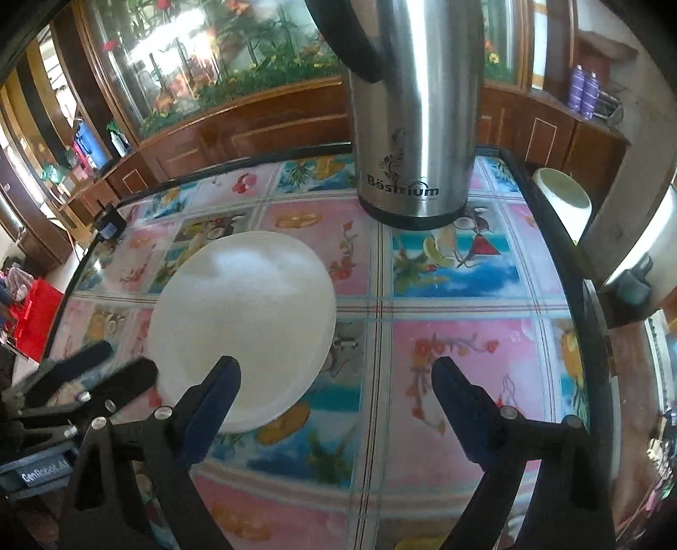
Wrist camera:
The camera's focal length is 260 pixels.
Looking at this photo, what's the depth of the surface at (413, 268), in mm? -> 223mm
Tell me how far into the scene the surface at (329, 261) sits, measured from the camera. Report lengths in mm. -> 242mm
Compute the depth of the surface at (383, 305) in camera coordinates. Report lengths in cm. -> 20.8cm
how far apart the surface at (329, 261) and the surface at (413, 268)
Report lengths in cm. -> 7.7cm
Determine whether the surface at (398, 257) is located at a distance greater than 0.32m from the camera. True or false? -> false
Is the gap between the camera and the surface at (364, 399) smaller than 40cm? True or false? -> true
